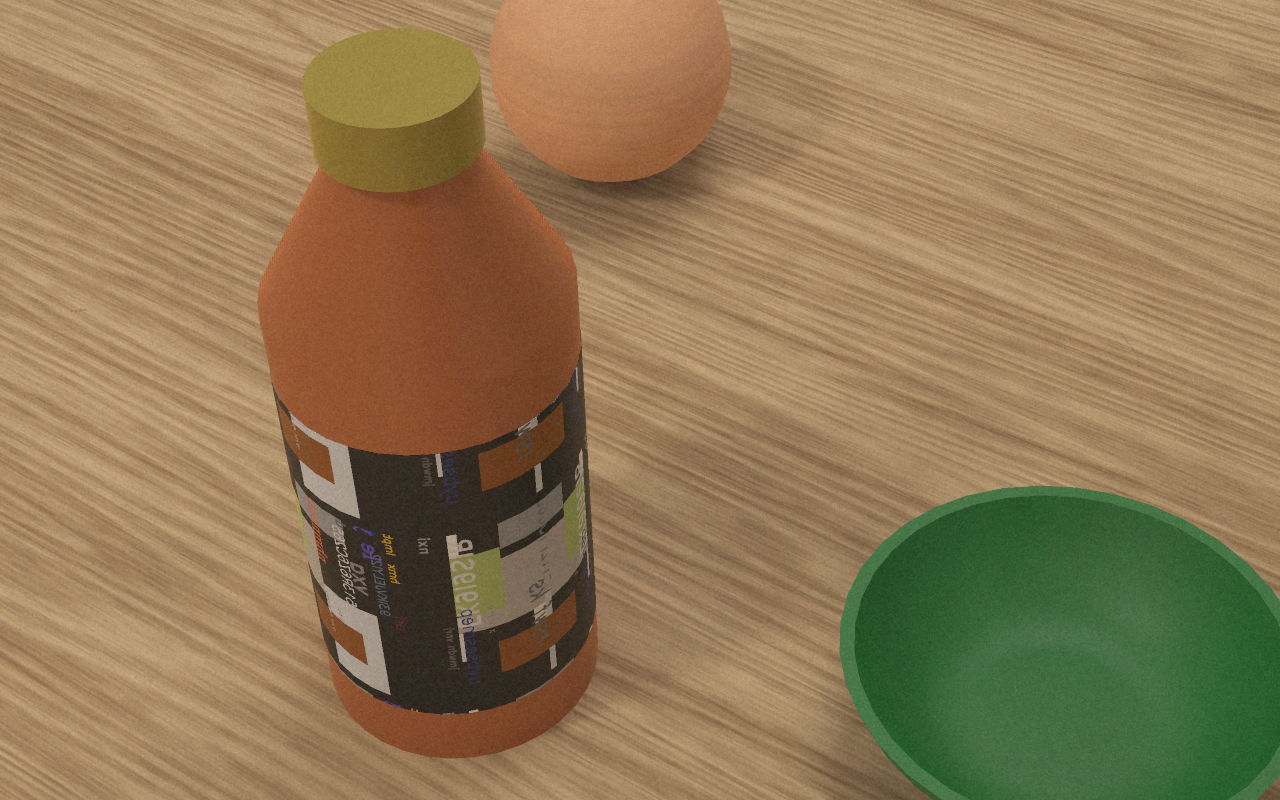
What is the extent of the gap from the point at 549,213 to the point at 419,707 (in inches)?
7.36

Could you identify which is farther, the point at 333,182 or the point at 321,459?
the point at 321,459

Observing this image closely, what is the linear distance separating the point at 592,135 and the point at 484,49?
0.103 m

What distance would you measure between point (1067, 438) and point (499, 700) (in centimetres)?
16.1

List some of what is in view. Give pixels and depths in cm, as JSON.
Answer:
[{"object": "bottle", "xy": [432, 409], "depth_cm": 34.5}]

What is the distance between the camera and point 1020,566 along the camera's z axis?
43.2 cm

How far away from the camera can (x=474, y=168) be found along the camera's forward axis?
1.119ft

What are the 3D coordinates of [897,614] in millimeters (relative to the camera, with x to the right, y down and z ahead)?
(55, 46, 419)

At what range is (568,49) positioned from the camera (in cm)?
51.2

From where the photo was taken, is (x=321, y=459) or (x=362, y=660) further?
(x=362, y=660)

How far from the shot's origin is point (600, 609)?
44.2cm

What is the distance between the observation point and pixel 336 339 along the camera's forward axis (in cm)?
34.2

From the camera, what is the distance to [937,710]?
414 millimetres

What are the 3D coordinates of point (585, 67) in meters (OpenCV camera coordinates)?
(-0.014, -0.086, 0.512)

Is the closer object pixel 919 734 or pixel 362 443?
pixel 362 443

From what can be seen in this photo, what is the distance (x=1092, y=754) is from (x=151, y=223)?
29.7 centimetres

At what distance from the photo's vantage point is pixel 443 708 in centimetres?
40.2

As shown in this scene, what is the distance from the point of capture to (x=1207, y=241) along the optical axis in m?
0.533
